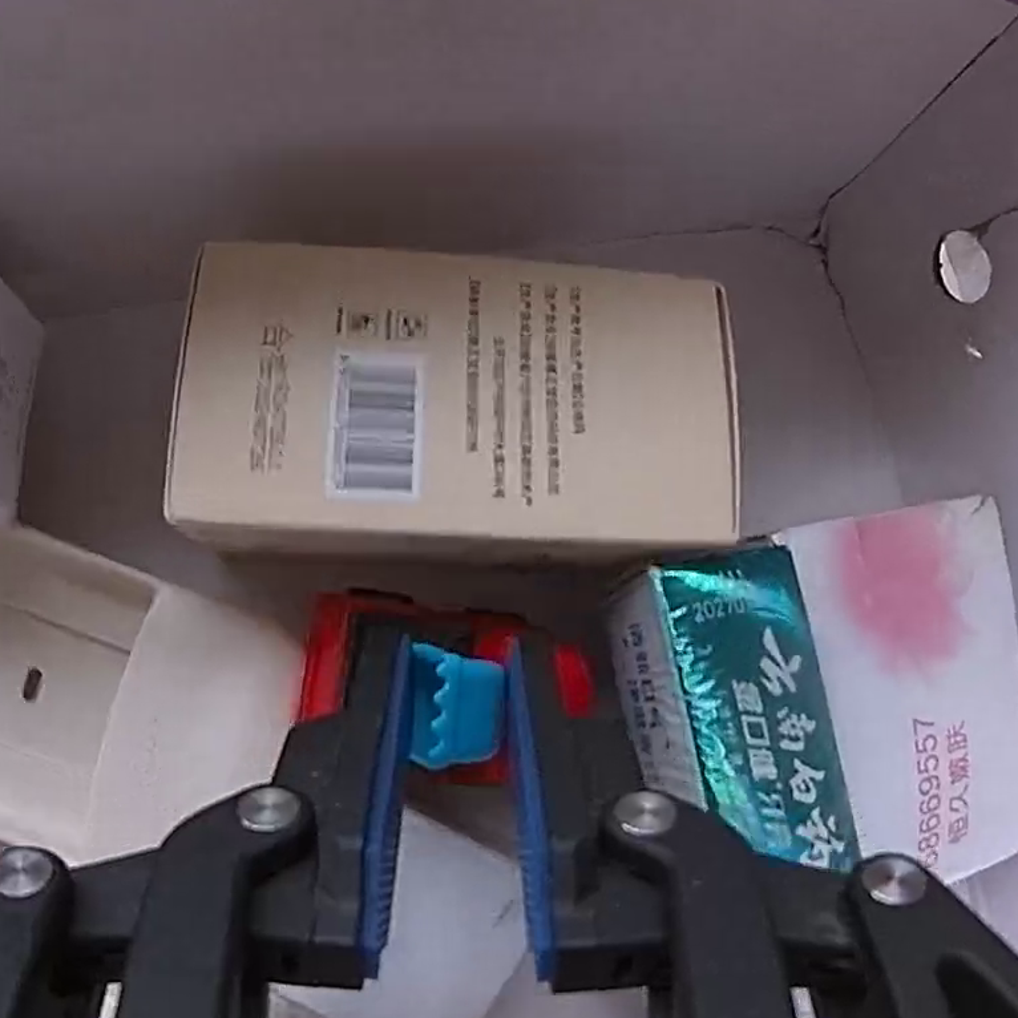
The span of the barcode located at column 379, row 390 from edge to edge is 0.014 metres.
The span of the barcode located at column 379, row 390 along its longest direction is 0.022 metres.
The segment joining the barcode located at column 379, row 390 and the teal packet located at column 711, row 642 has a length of 0.070 metres.
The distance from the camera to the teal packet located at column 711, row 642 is 0.131 metres.
